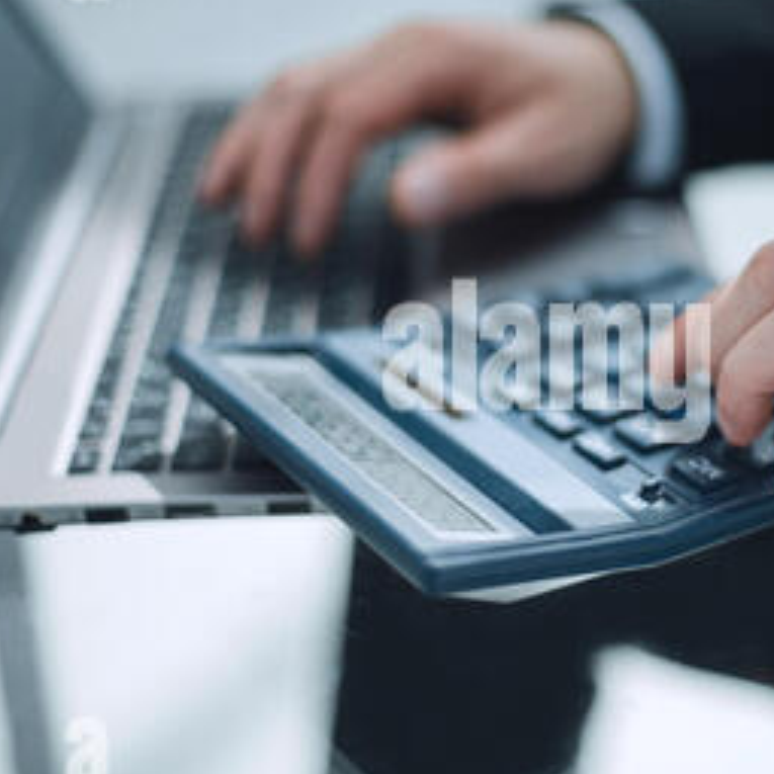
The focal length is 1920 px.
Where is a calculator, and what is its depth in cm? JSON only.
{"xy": [523, 444], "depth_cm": 46.6}
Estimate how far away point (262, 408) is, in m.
0.469
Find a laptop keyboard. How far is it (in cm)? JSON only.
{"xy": [217, 308], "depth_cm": 56.9}
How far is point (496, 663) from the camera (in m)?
0.440
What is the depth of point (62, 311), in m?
0.561
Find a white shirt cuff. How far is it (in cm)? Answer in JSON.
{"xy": [651, 92], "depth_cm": 64.3}
